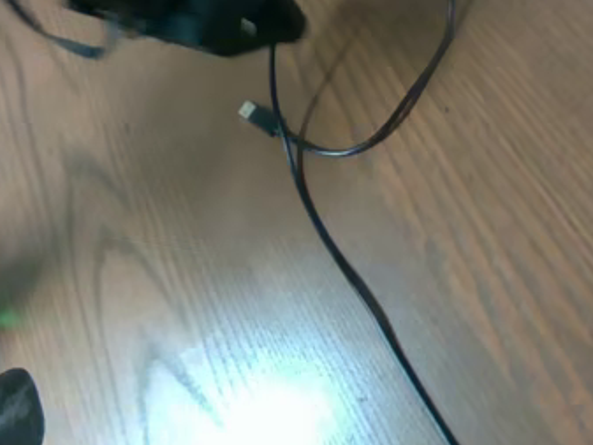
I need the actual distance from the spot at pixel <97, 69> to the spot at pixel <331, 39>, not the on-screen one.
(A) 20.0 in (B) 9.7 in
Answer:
B
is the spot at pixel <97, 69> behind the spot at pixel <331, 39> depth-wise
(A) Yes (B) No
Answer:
A
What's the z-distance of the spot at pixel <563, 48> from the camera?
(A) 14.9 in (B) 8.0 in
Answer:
A
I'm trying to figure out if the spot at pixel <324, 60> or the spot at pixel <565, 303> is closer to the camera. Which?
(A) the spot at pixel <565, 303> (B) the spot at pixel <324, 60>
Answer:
A
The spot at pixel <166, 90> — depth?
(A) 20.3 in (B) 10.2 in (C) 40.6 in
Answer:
A
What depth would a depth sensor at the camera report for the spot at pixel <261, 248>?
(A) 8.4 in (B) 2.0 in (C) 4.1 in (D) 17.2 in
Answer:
D
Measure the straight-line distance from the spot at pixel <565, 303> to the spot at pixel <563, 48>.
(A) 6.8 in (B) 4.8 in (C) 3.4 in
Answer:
A
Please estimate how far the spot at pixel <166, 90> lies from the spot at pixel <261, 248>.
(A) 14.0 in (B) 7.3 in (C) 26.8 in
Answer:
B
